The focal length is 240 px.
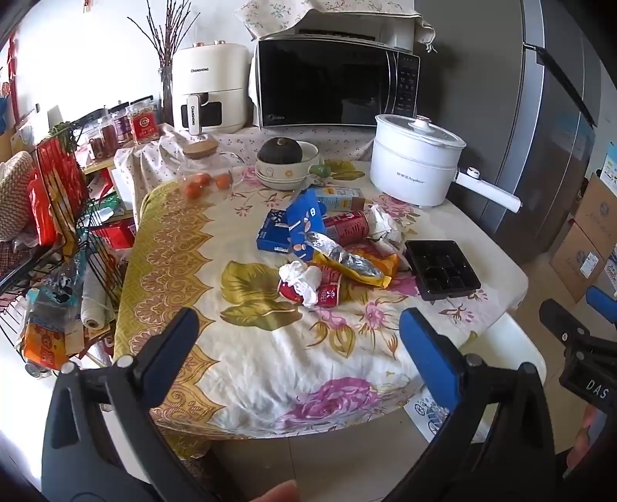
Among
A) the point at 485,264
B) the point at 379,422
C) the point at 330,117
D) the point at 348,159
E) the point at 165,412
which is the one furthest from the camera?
the point at 348,159

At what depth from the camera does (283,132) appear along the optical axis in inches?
24.21

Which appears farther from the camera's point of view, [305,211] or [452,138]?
[452,138]

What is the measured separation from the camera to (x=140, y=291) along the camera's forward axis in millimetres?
321

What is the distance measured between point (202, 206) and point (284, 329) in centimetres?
34.6

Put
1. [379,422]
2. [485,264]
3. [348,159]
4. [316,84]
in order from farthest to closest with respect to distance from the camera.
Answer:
[348,159] → [316,84] → [379,422] → [485,264]

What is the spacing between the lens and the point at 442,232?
1.462ft

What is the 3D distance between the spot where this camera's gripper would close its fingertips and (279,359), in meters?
0.169

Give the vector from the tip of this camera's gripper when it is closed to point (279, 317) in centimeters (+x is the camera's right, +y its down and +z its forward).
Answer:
(-2.4, 6.4, 17.5)

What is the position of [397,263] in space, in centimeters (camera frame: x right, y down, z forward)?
(14.8, 3.0, 33.1)

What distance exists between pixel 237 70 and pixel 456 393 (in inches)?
29.37

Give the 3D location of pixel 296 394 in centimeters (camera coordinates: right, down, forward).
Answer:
(-0.2, 17.2, 23.2)

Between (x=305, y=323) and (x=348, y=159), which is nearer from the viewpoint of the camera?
(x=305, y=323)

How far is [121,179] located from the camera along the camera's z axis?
590mm

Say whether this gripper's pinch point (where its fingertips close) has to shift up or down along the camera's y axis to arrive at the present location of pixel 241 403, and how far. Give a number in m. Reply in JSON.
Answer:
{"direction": "down", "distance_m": 0.146}

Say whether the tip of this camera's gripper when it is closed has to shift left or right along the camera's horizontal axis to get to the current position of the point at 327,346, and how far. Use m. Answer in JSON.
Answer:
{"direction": "right", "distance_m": 0.037}

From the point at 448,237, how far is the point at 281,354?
1.330 ft

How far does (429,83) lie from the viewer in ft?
2.048

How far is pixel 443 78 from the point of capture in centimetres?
55.1

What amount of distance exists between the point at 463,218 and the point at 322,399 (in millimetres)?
522

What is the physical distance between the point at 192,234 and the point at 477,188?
0.651m

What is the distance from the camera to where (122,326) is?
26.7 centimetres

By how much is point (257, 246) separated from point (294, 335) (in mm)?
172

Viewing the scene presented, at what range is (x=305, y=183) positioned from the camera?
1.530ft

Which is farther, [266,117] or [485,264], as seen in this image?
[266,117]

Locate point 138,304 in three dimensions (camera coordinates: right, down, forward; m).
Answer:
(-0.251, 0.096, 0.301)

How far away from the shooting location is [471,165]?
1.831 ft
